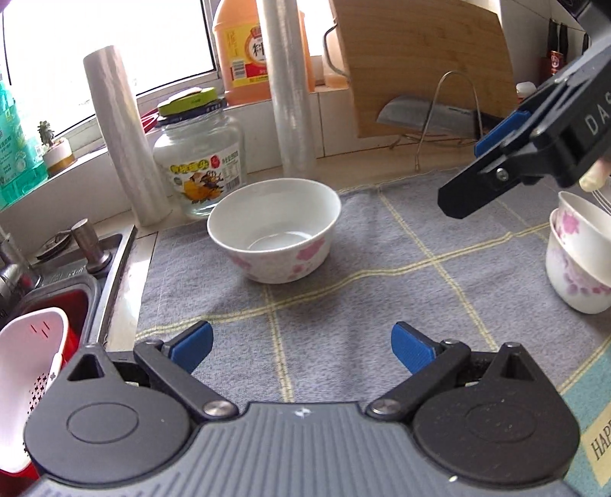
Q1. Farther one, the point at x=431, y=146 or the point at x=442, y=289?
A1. point at x=431, y=146

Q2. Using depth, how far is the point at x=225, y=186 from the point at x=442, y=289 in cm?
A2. 25.4

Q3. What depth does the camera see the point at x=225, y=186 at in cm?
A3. 31.8

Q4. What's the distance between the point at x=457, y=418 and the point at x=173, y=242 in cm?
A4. 31.4

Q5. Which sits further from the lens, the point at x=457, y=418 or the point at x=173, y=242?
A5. point at x=173, y=242

